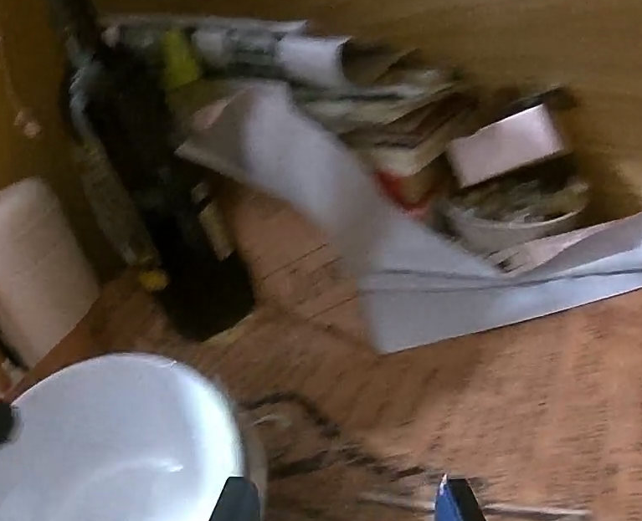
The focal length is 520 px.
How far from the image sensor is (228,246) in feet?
1.177

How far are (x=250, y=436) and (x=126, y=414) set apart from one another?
0.222 ft

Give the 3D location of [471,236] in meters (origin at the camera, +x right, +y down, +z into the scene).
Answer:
(0.102, -0.019, 0.344)

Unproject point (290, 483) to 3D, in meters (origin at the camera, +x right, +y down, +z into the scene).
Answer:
(-0.016, 0.106, 0.232)

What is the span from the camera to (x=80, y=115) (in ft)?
0.965

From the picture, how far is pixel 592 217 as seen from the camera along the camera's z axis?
1.240 feet

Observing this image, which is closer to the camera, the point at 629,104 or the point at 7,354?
the point at 629,104

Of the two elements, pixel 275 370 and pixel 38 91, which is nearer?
pixel 275 370

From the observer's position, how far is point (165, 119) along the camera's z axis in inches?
12.35

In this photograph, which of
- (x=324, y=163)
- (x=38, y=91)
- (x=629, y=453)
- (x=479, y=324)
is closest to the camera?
(x=629, y=453)

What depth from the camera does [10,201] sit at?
31.1 cm

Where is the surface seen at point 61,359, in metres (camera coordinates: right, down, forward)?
(-0.194, 0.065, 0.347)

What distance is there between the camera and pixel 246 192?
355 millimetres

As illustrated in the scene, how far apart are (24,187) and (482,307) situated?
320 millimetres

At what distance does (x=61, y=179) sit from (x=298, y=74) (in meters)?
0.215

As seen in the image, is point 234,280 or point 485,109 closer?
point 485,109

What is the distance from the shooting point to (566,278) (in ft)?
1.000

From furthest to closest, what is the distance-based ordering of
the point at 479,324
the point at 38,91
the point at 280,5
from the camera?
the point at 280,5, the point at 38,91, the point at 479,324

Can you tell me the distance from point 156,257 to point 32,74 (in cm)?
20.3

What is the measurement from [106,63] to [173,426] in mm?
224

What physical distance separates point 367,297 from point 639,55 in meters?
0.261

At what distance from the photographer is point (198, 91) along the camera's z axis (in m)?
0.346

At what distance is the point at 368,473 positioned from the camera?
0.227 m
